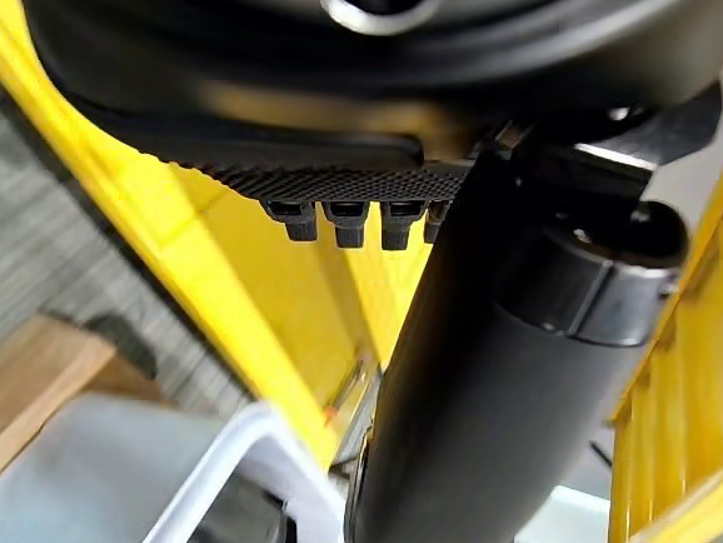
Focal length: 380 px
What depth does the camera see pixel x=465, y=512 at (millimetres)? About 73mm.
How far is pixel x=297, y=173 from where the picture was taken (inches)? 3.6in from the camera.
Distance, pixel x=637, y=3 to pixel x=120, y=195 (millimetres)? It's about 598mm.
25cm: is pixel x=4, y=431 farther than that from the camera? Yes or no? Yes
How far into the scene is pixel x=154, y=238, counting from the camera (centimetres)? 57.3cm, roughly.
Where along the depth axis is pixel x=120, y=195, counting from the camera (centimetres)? The depth is 52.0cm.
